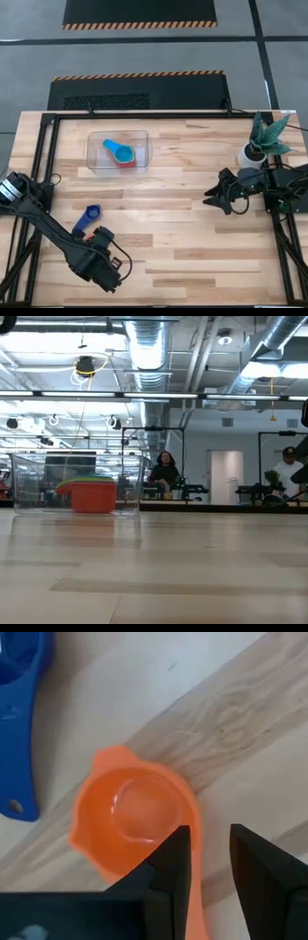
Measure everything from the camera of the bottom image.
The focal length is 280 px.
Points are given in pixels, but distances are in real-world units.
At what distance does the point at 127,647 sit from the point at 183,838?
4.42 inches

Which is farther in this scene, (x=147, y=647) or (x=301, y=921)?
(x=147, y=647)

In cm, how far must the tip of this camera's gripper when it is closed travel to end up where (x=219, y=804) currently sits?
4.7

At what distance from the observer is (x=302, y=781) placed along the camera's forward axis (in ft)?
0.453

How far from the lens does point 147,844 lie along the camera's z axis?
157 mm

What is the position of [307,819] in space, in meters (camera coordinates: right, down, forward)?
(0.083, 0.018, 0.140)

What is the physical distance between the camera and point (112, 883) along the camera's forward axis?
5.75 inches

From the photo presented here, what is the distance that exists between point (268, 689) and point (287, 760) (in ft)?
0.124

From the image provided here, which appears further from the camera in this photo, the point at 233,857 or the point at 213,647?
the point at 213,647

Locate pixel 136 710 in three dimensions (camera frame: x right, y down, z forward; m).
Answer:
(-0.009, -0.042, 0.155)

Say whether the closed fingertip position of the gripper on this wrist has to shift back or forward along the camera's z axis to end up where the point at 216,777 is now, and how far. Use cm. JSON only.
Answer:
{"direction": "forward", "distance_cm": 4.2}

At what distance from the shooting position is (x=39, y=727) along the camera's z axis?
0.173 m

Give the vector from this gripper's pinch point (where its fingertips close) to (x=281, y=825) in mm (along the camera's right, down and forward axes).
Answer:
(47, 2, 37)

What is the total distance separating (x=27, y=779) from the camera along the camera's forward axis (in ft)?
0.541

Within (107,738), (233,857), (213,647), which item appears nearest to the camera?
(233,857)

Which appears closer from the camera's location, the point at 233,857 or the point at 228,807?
the point at 233,857

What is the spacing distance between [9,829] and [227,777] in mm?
145

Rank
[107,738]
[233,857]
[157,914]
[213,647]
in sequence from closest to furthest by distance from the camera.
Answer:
[157,914]
[233,857]
[213,647]
[107,738]

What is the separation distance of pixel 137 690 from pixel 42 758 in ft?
0.236

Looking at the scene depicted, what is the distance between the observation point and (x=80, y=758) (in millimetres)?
169

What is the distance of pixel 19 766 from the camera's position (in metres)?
0.163

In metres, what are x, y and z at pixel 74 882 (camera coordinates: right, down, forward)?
(-0.051, 0.062, 0.185)

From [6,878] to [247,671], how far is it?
0.201 meters

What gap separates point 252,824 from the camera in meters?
0.149

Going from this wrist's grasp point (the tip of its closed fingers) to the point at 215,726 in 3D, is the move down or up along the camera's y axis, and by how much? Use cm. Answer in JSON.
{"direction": "up", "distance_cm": 5.2}

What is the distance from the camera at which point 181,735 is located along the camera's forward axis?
0.151 m

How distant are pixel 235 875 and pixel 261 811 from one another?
0.065 m
